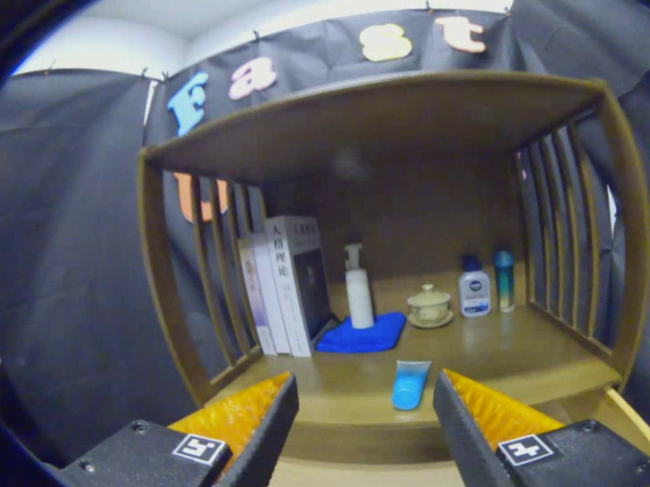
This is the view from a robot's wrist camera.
**Question:** Relative to the camera, is the light blue tube at (410,383) nearer than the saucer at (430,326)? Answer yes or no.
**Answer:** Yes.

**Question:** please estimate depth for the wooden countertop at (507,353)
Use inches. Answer in a sentence.
**Answer:** The depth is 12.6 inches.

**Question:** Is the spot at (518,383) further back in the scene than the small white bottle at (474,291)? Answer yes or no.
**Answer:** No.

**Question:** Estimate depth: the blue cloth at (364,334). Use inches. Answer in a sentence.
**Answer:** I'd estimate 18.4 inches.

**Question:** Hey, which is nearer the camera, the countertop stand books at (287,284) or the spot at (337,219)? Answer in a sentence.
**Answer:** The nearer one is the countertop stand books at (287,284).

**Question:** Give an estimate of the distance between the small white bottle at (474,291) and the countertop stand books at (287,284). Use inches. Tell me briefly.
**Answer:** Looks like 13.2 inches.

